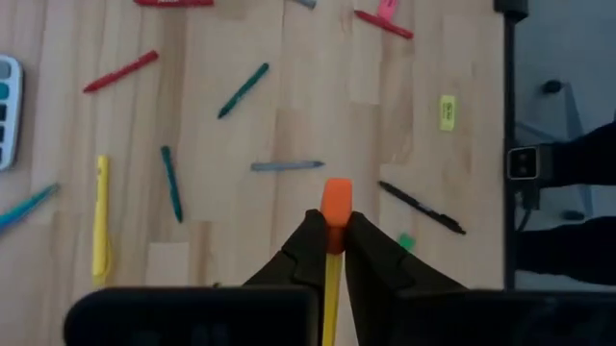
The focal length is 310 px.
Estimate the camera's range to the yellow pen at pixel (99, 221). Use cm. A rough figure will do. Say it as you would aloud. thirty-three centimetres
Is the tool tip left of the yellow pen at pixel (99, 221)? no
